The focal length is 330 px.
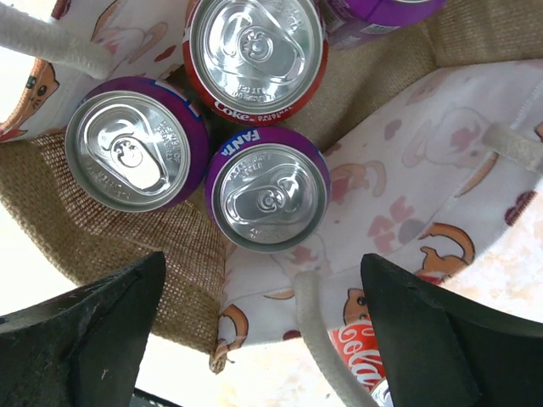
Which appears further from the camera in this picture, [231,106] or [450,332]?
[231,106]

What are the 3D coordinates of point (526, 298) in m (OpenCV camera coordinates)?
(0.252, 0.092, 0.325)

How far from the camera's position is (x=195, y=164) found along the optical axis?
0.151 meters

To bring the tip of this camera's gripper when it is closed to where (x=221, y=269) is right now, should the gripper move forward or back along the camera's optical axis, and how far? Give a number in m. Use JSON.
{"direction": "forward", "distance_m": 0.041}

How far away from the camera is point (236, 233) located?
16.0cm

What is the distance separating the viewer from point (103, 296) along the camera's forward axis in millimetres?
94

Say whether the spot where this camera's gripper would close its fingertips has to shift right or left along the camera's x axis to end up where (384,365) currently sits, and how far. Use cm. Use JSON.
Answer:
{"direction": "right", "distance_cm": 4.4}

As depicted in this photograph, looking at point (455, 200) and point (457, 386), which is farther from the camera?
point (455, 200)

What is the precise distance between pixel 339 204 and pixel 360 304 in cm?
8.1

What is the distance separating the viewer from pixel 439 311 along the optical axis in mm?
80

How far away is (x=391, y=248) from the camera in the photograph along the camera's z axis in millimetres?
156

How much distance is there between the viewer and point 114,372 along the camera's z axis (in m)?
0.100

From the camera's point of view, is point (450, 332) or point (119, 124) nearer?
point (450, 332)

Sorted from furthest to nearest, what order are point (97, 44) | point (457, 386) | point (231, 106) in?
point (231, 106)
point (97, 44)
point (457, 386)

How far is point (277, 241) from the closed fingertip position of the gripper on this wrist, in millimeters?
15

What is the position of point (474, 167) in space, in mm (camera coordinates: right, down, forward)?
(89, -17, 145)

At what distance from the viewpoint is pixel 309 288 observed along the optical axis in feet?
0.497

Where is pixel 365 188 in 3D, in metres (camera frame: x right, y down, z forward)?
(0.057, -0.011, 0.200)

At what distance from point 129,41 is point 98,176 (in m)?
0.059

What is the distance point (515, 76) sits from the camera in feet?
0.485

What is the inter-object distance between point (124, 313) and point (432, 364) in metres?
0.092

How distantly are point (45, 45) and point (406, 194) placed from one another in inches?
6.26

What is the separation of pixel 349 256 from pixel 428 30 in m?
0.170

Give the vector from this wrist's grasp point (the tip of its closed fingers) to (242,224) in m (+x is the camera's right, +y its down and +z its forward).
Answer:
(-0.010, -0.012, 0.009)

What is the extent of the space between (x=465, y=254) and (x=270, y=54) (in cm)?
11.1

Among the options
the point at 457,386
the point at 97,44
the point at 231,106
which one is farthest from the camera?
the point at 231,106

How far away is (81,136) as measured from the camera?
13.9 cm
